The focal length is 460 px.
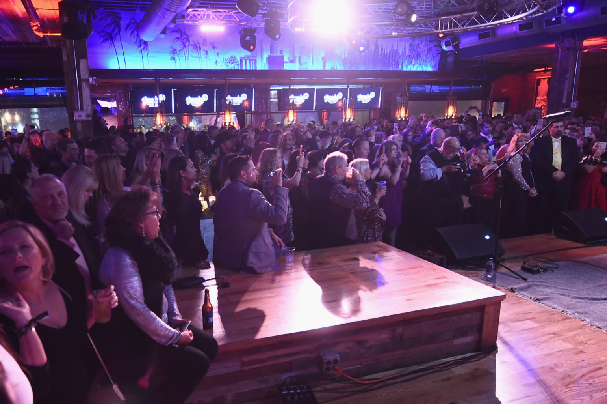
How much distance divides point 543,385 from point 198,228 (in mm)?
2736

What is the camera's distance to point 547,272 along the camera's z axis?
476 centimetres

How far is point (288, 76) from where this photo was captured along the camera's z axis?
46.8 ft

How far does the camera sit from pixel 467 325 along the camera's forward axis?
3.23m

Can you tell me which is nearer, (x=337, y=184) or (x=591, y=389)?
(x=591, y=389)

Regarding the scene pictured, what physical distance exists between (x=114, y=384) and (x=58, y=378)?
0.50 metres

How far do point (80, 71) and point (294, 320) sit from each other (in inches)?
285

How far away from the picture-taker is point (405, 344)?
3.08 m

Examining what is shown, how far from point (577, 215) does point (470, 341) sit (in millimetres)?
3505

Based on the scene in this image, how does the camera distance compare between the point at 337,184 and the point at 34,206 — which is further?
the point at 337,184

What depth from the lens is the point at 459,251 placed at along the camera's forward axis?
4845mm

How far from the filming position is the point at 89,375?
7.25 ft

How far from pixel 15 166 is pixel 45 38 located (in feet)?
27.7

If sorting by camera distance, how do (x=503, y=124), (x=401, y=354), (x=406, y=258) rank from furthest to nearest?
(x=503, y=124), (x=406, y=258), (x=401, y=354)

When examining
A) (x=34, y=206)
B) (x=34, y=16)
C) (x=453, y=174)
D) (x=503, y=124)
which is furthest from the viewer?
(x=503, y=124)

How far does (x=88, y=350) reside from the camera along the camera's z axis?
2.05 meters

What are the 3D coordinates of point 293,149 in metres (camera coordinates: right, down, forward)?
(-0.14, -0.73, 6.46)

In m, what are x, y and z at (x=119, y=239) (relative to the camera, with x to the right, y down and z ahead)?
(-0.85, 0.17, 2.12)

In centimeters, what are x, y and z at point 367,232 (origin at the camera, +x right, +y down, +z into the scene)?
(64, 31, 463)

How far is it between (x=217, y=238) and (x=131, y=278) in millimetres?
1578

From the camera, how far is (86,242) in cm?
260

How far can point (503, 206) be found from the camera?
611cm
